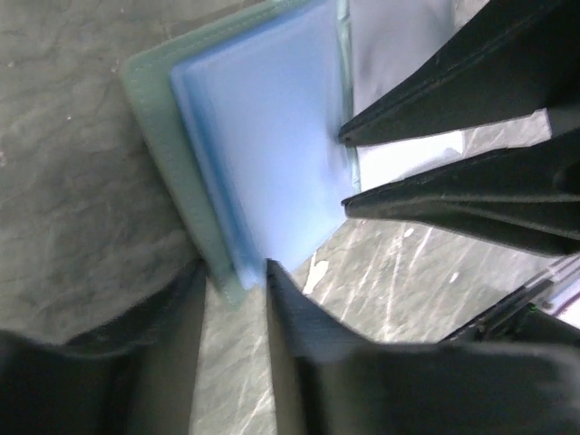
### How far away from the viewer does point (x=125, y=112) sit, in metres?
0.113

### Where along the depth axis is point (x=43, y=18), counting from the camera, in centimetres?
9.1

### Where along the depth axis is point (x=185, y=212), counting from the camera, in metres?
0.139

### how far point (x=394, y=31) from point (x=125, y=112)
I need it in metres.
0.126

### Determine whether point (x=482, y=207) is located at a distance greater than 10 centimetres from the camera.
Yes.

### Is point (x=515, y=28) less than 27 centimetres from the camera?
Yes.

